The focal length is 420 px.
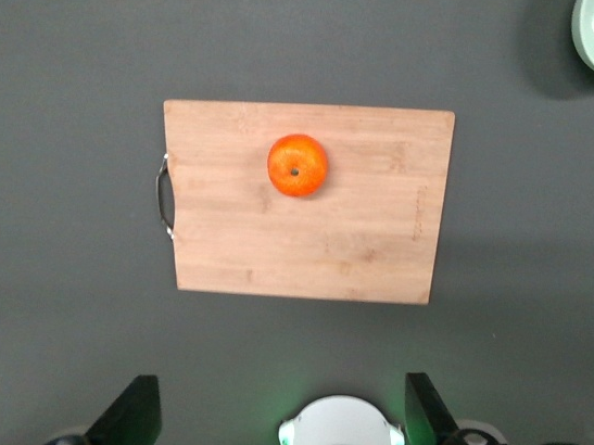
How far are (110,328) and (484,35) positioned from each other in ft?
1.977

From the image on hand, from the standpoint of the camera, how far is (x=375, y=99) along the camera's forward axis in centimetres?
48.2

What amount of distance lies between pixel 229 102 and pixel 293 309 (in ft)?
0.902

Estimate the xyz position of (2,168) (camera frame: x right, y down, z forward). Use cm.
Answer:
(-37.2, -6.8, 54.3)

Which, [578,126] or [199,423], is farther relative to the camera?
[199,423]

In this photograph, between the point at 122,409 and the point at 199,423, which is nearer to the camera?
the point at 122,409

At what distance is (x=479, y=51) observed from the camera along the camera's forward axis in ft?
1.506

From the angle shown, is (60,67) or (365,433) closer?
(60,67)

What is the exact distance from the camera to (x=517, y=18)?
1.467ft

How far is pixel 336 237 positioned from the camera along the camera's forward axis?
0.519 m

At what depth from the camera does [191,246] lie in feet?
1.773

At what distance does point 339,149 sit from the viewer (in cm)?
48.9

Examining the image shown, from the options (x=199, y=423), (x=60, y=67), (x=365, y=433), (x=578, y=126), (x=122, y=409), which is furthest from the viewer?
(x=199, y=423)

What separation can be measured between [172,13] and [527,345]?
604mm

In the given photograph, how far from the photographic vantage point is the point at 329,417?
1.891ft

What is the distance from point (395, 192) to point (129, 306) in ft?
1.280

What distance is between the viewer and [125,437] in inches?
4.81

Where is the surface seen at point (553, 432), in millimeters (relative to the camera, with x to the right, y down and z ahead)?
(375, 307, 585)

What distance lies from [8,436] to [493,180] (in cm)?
82.0

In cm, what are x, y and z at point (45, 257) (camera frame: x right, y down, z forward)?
(-34.0, 4.8, 57.4)

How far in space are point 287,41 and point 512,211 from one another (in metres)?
0.331

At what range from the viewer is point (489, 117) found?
47.6 centimetres

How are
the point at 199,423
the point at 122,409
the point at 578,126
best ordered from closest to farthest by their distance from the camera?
1. the point at 122,409
2. the point at 578,126
3. the point at 199,423
